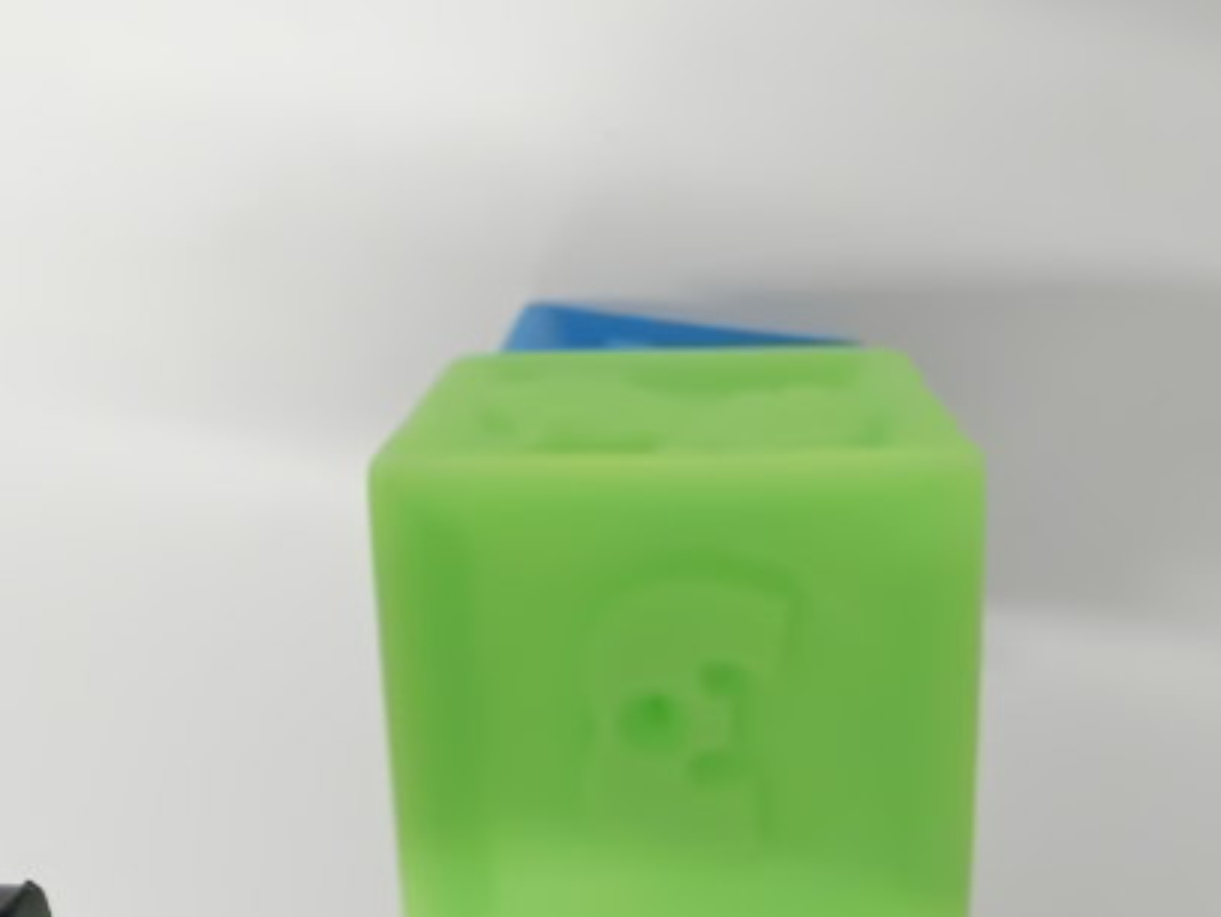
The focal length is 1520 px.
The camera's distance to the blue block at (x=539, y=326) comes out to 0.23 metres.
